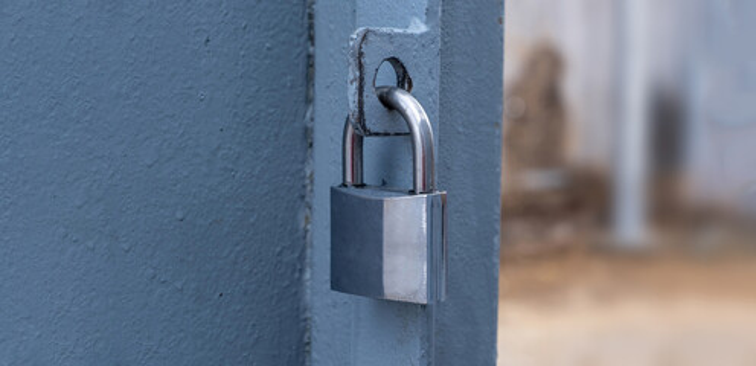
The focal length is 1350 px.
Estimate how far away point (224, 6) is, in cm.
58.5
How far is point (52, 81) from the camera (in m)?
0.54
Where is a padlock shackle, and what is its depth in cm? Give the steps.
Pixel: (416, 136)
Endpoints: (343, 166), (430, 125)
Apparent size = sqrt((430 - 343)^2 + (166 - 125)^2) = 96 px
Real size ≈ 3.7 cm
Depth = focal length * real size / apparent size = 1350 * 3.7 / 96 = 52.0 cm
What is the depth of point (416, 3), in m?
0.56
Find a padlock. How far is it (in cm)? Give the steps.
Pixel: (390, 220)
Endpoints: (387, 299), (395, 87)
Apparent size = sqrt((395 - 387)^2 + (299 - 87)^2) = 212 px
Real size ≈ 8.2 cm
Depth = focal length * real size / apparent size = 1350 * 8.2 / 212 = 52.2 cm
